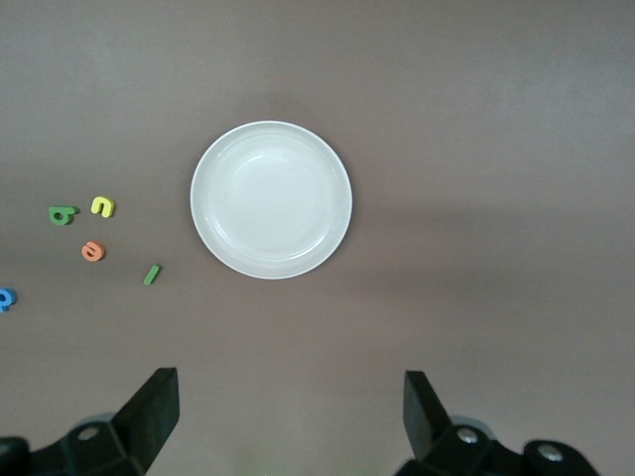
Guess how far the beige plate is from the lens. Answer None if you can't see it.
49.4 cm
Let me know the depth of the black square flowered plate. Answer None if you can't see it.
None
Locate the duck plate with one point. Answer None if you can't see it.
None
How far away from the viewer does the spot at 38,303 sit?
52.9 cm
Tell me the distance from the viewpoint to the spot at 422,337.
55.8 cm
